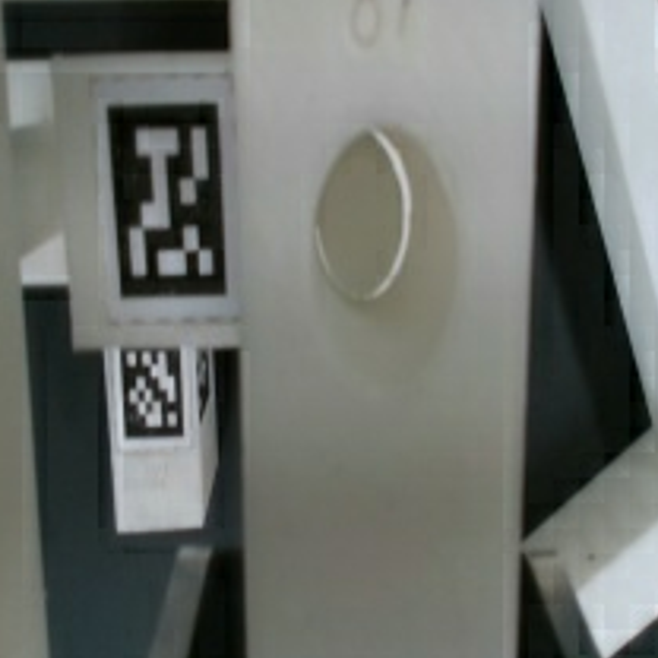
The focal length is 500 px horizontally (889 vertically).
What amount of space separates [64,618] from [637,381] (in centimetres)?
24.2

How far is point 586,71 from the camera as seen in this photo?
0.526 feet

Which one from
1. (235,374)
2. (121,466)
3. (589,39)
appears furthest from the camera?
(235,374)

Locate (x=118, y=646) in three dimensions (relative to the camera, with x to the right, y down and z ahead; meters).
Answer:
(-0.092, 0.078, 0.220)

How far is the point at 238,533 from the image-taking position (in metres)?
0.209

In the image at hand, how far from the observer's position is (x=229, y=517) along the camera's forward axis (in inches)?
8.21

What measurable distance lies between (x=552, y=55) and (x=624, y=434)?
88 millimetres

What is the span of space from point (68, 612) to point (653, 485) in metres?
0.235

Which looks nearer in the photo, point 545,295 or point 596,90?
point 596,90

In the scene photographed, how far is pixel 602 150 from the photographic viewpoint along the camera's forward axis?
167 millimetres

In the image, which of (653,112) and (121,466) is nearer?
(653,112)

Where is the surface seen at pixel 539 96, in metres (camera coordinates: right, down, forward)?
(0.076, -0.047, 0.180)

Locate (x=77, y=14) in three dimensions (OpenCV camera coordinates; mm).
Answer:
(-91, -64, 181)

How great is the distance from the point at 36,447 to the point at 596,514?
22.1cm

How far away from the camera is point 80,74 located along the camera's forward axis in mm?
91

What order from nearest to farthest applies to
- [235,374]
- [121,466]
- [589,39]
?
[589,39], [121,466], [235,374]

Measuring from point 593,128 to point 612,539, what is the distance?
3.17 inches

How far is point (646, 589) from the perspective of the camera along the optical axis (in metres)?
0.172

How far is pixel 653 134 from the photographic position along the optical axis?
15.5cm

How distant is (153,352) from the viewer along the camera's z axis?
0.558ft

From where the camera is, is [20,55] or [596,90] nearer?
[596,90]

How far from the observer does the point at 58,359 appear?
0.201 meters

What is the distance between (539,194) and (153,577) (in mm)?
178
